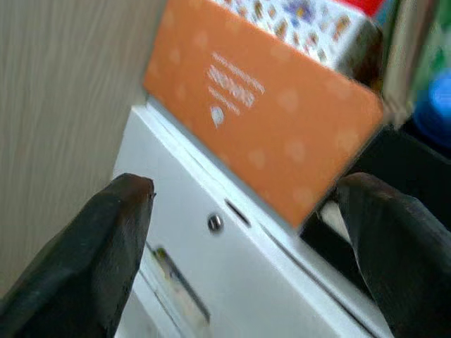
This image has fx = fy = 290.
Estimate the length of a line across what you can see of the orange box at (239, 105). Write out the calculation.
Physical size ~ 12.5 cm
Edges: (207, 147), (287, 45)
Size in the image = sqrt((287 - 207)**2 + (147 - 45)**2) = 130 px
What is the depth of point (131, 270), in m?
0.08
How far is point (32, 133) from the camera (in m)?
0.30
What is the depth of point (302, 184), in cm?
24.0
